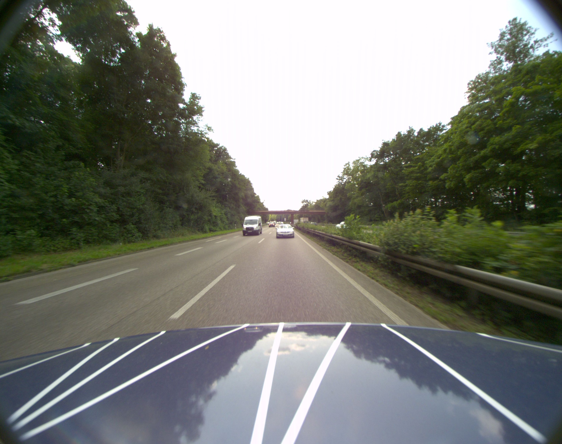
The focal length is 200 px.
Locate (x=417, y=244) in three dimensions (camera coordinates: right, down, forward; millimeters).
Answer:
(2769, 418, 4046)

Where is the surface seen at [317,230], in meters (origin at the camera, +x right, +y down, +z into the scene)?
(2.94, 0.55, 16.14)

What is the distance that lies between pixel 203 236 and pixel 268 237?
7154 mm

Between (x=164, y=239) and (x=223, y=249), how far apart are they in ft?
28.6

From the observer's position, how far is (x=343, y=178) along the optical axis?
6480 centimetres

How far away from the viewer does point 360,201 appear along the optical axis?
48464 millimetres

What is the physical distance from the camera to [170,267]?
788 centimetres

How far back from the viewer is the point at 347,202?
211ft

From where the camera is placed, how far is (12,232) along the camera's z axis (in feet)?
29.2

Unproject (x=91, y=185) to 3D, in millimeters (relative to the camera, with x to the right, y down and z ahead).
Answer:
(-11565, -2352, 11984)

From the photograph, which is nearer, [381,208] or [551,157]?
[551,157]

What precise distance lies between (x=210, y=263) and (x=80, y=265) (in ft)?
17.6

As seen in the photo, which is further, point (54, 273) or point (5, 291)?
point (54, 273)

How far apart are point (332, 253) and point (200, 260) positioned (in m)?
6.46

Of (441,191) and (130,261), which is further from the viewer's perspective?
(441,191)

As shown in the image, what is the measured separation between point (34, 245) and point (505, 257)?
15592mm

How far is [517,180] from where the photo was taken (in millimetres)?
14490

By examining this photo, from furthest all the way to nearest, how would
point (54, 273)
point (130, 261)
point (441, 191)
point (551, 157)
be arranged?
point (441, 191), point (551, 157), point (130, 261), point (54, 273)

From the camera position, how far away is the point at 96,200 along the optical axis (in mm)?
11925

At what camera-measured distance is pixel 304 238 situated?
19384mm

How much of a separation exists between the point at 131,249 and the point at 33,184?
516 centimetres

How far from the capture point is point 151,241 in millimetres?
16254

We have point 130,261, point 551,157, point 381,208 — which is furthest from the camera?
point 381,208
